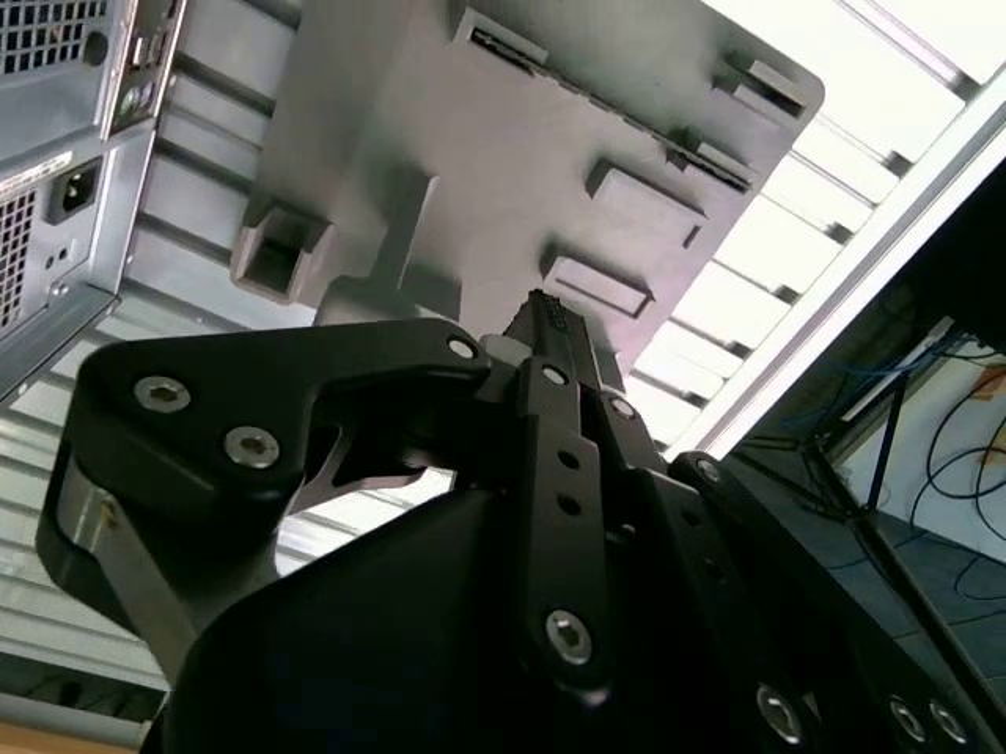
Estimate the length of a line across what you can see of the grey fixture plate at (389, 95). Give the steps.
True size ≈ 22.4 cm
Edge pixels: (277, 108), (751, 200)
Apparent size = √((751 − 277)² + (200 − 108)²) = 483 px
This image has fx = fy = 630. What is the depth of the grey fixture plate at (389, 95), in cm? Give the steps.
Depth = focal length × true size / apparent size = 630 × 22.4 / 483 = 29.2 cm
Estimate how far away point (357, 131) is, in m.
0.278
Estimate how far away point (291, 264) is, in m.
0.292
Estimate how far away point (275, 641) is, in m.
0.059
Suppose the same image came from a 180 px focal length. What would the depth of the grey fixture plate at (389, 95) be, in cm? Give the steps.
Depth = focal length × true size / apparent size = 180 × 22.4 / 483 = 8.3 cm
